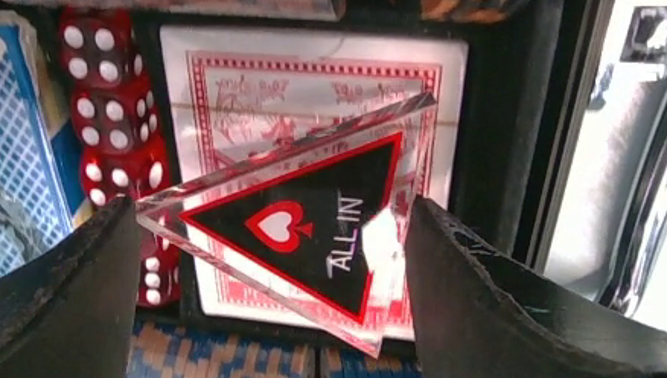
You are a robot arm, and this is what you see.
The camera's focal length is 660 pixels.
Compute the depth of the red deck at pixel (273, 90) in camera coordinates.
14.3cm.
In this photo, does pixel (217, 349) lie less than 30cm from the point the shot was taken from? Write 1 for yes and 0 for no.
1
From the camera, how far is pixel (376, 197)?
14.8cm.
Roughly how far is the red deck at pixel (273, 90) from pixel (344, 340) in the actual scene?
8.1cm.
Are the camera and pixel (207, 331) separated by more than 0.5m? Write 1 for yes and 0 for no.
0
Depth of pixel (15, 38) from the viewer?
14.0cm.
